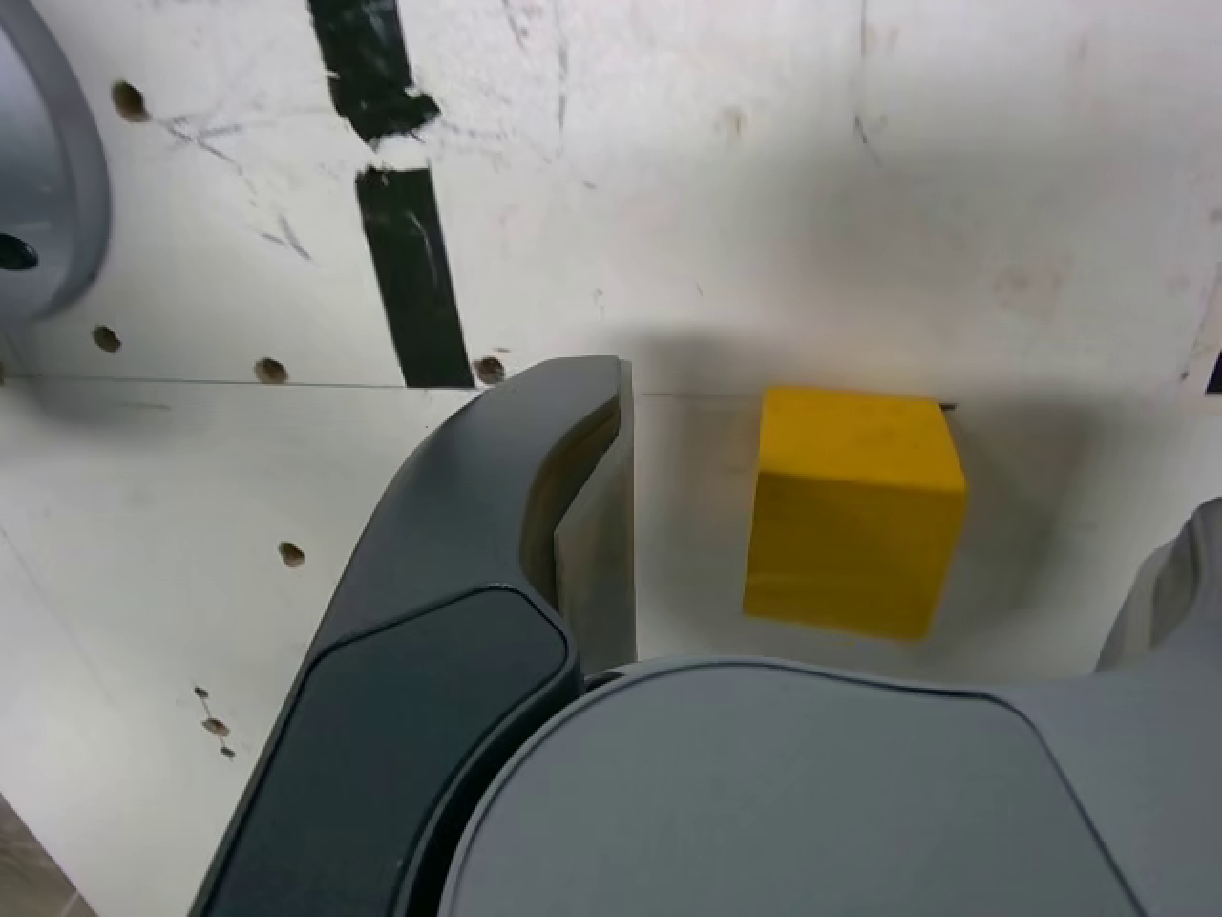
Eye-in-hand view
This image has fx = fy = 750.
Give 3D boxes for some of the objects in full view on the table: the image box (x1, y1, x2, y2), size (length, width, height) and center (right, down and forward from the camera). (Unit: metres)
yellow cube: [745, 388, 966, 640], [0.039, 0.037, 0.039], [0.051, 0.009, 0.163] m

